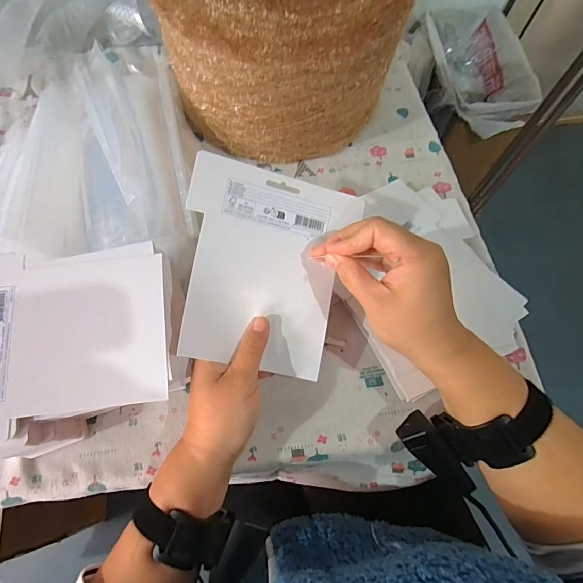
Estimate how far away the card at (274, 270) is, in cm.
33.3
